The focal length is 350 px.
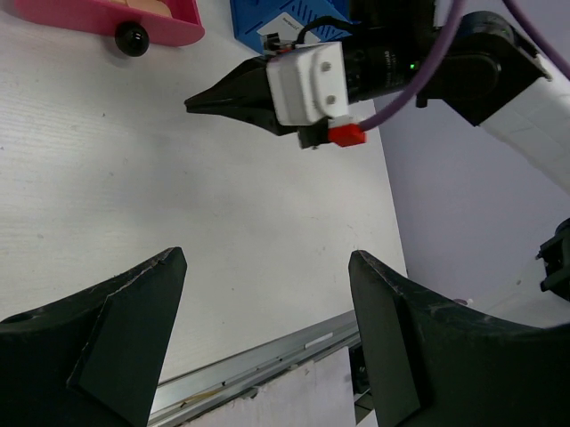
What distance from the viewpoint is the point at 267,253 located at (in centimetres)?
45.0

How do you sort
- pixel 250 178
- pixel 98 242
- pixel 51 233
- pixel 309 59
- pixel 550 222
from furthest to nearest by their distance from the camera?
pixel 550 222
pixel 250 178
pixel 98 242
pixel 51 233
pixel 309 59

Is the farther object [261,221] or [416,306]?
[261,221]

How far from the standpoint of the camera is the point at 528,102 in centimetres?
26.5

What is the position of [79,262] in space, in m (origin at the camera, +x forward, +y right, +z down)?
(0.277, -0.159, 0.037)

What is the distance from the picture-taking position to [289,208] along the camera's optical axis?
50.5 cm

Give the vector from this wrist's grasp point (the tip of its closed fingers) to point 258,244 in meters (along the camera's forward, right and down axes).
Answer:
(0.292, -0.019, 0.018)

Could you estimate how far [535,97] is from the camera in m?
0.261

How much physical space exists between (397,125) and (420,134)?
0.214 ft

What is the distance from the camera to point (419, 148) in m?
0.850

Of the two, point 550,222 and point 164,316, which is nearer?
point 164,316

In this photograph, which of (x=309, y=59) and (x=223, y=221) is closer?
(x=309, y=59)

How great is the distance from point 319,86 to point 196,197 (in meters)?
0.214

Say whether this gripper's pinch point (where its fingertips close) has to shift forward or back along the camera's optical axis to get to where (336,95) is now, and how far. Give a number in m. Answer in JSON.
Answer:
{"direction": "forward", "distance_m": 0.070}

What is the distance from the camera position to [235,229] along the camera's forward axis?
41.5 centimetres

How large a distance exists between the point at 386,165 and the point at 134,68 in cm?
69.6

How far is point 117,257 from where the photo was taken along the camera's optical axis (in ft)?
0.989

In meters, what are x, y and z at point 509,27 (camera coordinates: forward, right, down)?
(0.260, 0.174, -0.143)

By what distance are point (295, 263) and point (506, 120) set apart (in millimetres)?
302

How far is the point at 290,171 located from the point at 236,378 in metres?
0.292

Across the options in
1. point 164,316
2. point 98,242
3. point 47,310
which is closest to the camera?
point 47,310

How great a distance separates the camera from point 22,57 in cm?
27.4

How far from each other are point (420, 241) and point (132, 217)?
71.9 cm

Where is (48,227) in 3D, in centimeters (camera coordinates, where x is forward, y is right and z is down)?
(26.5, -17.6, 0.8)

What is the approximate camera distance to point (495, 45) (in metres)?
0.244

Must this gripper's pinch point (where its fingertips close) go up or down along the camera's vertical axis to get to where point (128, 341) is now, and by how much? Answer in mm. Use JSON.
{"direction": "down", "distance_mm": 17}

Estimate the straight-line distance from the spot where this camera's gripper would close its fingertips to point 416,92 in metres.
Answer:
0.166
